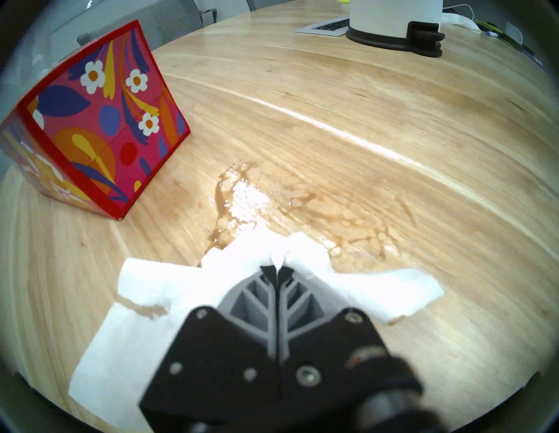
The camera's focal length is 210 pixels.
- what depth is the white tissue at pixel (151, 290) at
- Approx. 13 cm.
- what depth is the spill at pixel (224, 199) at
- Approx. 16 cm.
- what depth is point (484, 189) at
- Approx. 13 cm.
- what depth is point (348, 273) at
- Approx. 12 cm.
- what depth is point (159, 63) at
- Approx. 44 cm.
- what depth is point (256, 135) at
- Approx. 20 cm.
